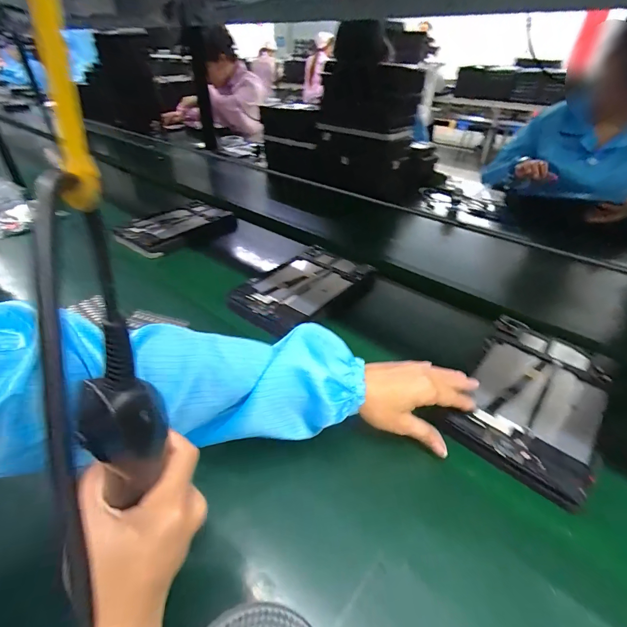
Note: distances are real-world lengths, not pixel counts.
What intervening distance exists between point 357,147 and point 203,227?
1.771 feet

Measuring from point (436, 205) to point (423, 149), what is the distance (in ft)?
0.734

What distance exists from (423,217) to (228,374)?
0.785 meters

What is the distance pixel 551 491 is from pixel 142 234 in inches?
32.19

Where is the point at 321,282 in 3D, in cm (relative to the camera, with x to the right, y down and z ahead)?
(1.3, -5.6, 61.1)

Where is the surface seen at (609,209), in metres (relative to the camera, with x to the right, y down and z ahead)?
(0.687, -0.240, 0.799)

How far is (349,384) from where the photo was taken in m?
0.343

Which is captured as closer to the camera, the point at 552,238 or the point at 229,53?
the point at 552,238

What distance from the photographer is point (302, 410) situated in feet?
1.083

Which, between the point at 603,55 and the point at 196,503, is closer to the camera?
the point at 196,503

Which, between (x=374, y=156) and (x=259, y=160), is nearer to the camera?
(x=374, y=156)

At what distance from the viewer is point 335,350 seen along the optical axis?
1.171 feet

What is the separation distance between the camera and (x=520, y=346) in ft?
1.591

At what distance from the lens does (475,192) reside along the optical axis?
107.0 cm

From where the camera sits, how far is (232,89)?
5.838 feet

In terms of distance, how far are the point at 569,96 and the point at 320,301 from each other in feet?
3.281

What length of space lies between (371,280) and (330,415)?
351mm

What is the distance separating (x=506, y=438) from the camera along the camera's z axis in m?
0.368

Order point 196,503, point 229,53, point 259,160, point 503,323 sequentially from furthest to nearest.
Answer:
1. point 229,53
2. point 259,160
3. point 503,323
4. point 196,503

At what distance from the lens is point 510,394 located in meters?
0.416

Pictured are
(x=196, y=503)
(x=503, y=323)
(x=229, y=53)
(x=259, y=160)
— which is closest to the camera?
(x=196, y=503)

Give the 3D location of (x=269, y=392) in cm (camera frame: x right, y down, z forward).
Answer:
(-4.1, 7.3, 31.9)

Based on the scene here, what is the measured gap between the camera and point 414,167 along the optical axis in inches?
43.00
